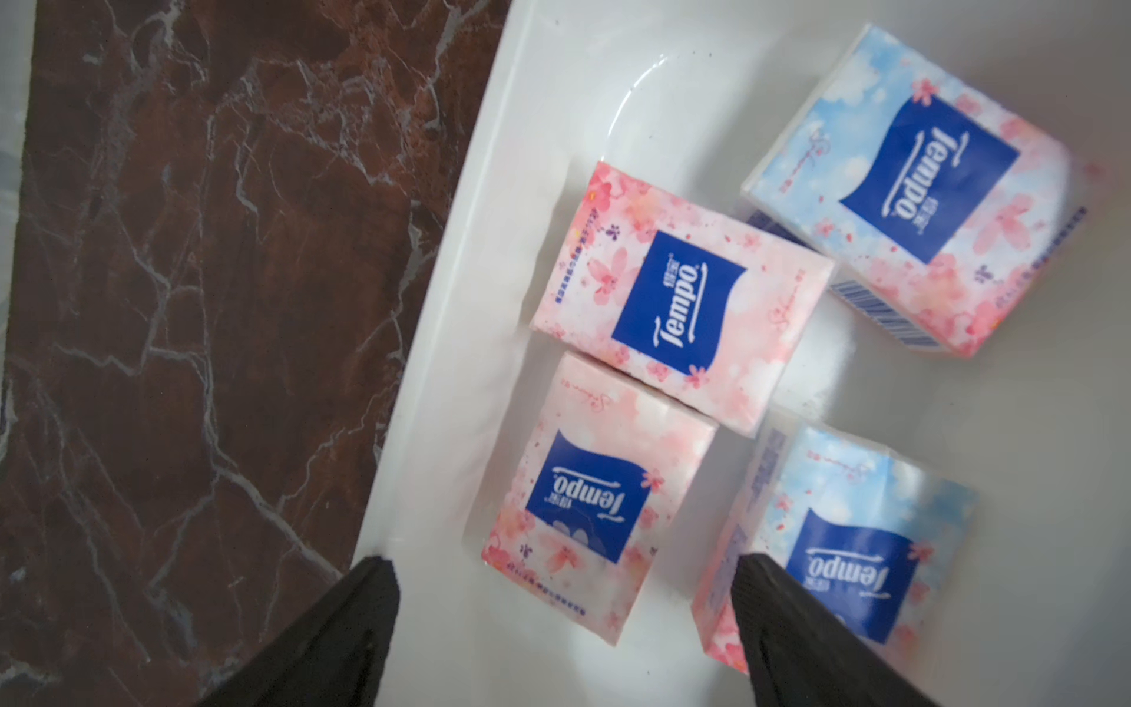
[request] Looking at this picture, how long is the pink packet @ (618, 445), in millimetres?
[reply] approximately 73 millimetres
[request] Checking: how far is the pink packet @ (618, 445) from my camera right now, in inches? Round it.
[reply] approximately 5 inches
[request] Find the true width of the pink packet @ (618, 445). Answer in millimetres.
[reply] approximately 49 millimetres
